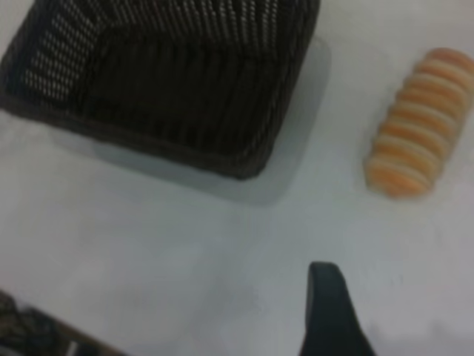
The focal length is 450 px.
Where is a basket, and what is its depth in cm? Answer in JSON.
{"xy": [170, 81], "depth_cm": 50.4}
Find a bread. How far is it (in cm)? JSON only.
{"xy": [415, 122], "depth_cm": 38.8}
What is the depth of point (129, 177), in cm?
49.9
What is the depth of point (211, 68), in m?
0.50
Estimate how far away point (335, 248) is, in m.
0.41
